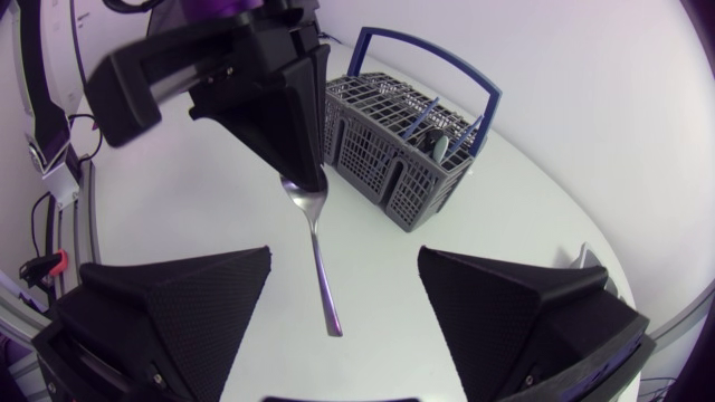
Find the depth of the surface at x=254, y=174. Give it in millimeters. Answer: 365
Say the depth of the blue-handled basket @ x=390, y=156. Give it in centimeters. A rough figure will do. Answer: 30
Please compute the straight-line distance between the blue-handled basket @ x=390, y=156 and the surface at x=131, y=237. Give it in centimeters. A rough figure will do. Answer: 37
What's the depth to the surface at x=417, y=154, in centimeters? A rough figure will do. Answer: 27
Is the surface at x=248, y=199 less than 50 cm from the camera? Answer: Yes.
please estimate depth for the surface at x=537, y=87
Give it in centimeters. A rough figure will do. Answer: 48
